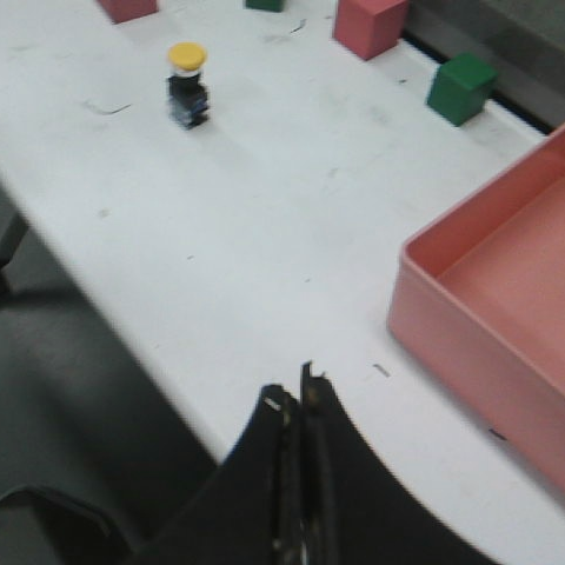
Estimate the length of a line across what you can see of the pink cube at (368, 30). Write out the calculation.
Physical span: about 7.9 cm
Opposite edges: (334, 30), (401, 30)
Span in the image = 401 - 334 = 67 px
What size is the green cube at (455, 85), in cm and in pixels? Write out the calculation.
Physical span: about 6.2 cm
Opposite edges: (435, 74), (484, 102)
Span in the image = sqrt((484 - 435)^2 + (102 - 74)^2) = 56 px
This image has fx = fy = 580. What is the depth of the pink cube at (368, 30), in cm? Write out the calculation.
Depth = focal length * physical span / span in the image = 580 * 7.9 / 67 = 68.4 cm
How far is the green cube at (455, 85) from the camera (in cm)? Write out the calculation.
Depth = focal length * physical span / span in the image = 580 * 6.2 / 56 = 64.2 cm
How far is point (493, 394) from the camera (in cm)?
41.1
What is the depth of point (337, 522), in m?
0.068
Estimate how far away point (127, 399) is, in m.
1.187
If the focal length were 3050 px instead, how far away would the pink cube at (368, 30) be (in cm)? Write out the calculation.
Depth = focal length * physical span / span in the image = 3050 * 7.9 / 67 = 359.6 cm
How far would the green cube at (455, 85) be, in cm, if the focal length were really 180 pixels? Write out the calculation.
Depth = focal length * physical span / span in the image = 180 * 6.2 / 56 = 19.9 cm
